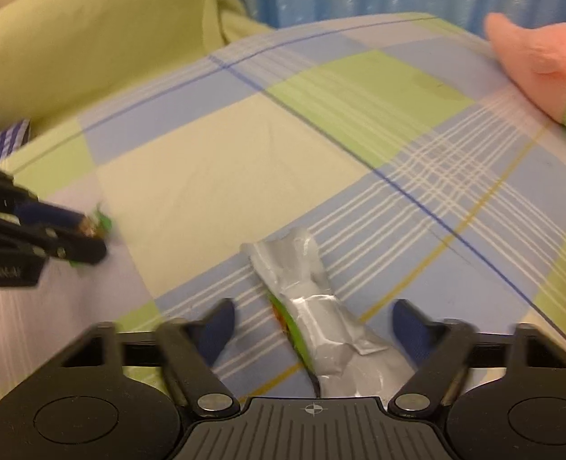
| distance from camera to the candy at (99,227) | 0.20 meters |
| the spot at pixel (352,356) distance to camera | 0.12 meters |
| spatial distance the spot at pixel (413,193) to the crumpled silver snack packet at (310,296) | 0.12 meters |
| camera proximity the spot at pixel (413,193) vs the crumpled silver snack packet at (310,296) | The crumpled silver snack packet at (310,296) |
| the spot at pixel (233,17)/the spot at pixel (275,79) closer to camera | The spot at pixel (275,79) |
